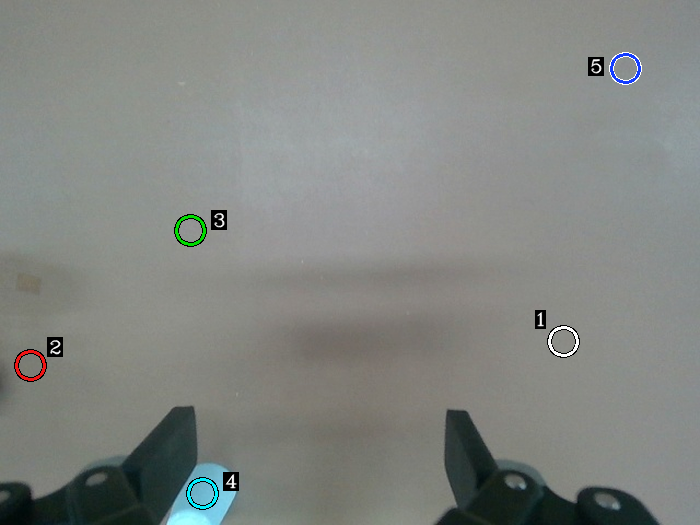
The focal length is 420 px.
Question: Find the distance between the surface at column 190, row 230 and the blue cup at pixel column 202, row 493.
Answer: It comes to 33.7 cm.

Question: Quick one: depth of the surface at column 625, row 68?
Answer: 52.4 cm, roughly.

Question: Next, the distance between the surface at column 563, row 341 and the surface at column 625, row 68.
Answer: About 35.9 cm, straight-line.

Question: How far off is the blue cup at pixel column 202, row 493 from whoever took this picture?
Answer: Approximately 53.6 cm.

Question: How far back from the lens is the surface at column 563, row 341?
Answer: Roughly 57.5 cm from the viewpoint.

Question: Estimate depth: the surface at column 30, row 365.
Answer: 55.8 cm.

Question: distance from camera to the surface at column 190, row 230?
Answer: The depth is 53.8 cm.

